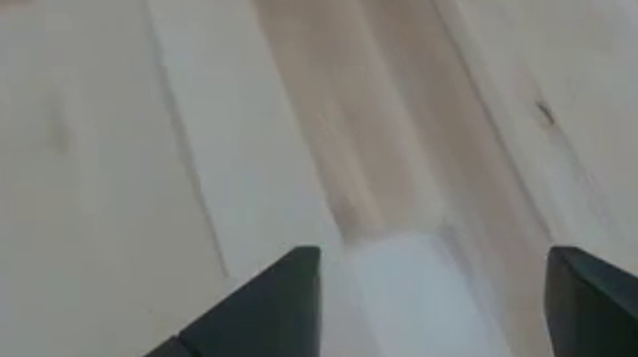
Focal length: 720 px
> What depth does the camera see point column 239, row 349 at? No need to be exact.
Approx. 7 cm
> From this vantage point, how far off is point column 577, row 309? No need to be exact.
Approx. 9 cm
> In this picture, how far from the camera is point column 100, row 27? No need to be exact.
Approx. 30 cm
